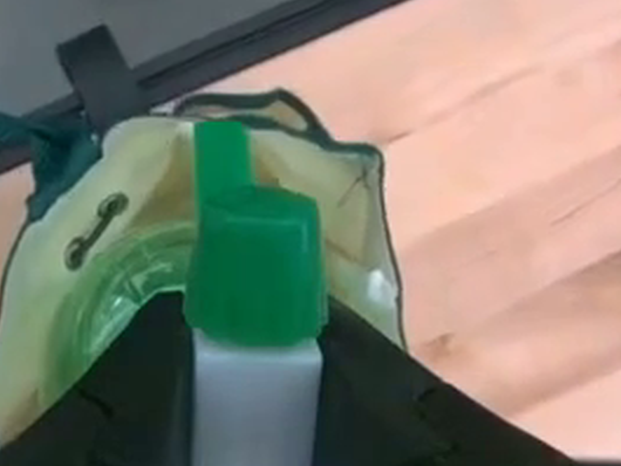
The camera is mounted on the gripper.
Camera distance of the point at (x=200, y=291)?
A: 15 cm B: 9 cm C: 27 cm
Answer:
B
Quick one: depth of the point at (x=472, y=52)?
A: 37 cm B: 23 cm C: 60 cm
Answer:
A
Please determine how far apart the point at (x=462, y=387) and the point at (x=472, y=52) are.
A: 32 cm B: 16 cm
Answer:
B
